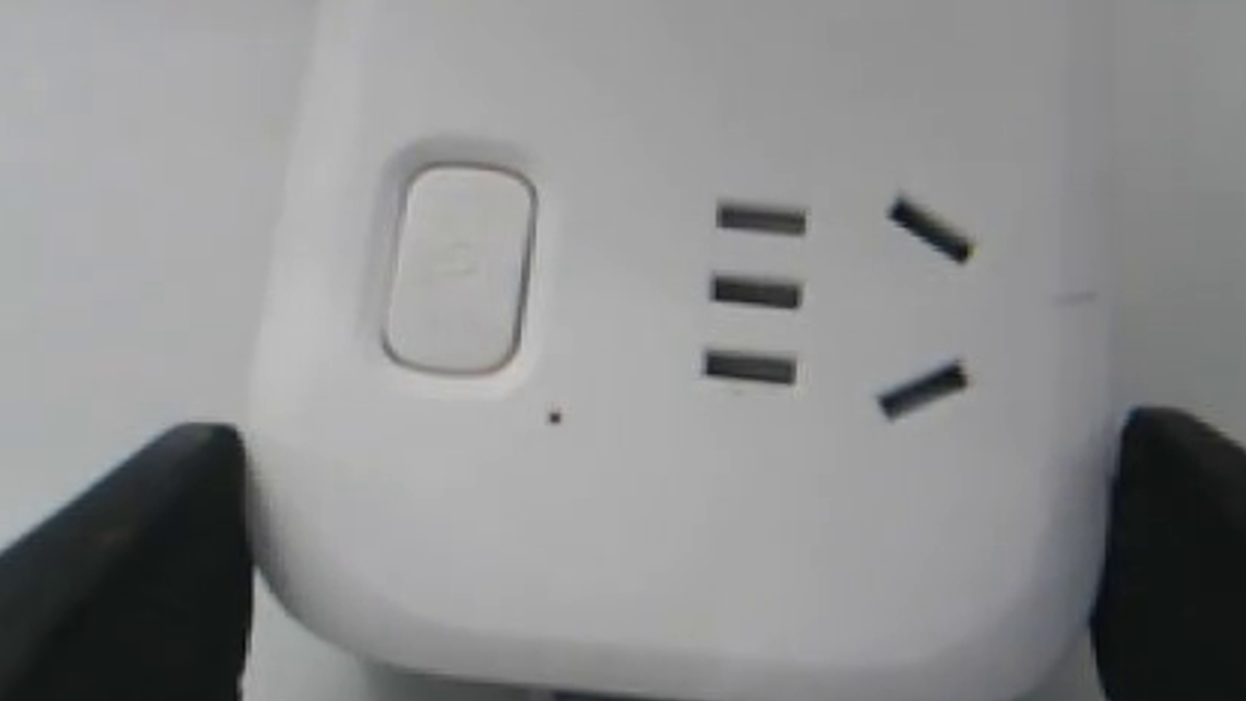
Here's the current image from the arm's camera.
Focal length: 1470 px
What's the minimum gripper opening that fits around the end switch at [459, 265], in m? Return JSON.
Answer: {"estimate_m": 0.010}
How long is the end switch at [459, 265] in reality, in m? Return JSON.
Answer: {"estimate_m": 0.015}
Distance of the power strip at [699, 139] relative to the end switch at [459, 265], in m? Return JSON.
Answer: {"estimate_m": 0.020}
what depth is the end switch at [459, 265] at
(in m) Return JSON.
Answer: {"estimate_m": 0.108}
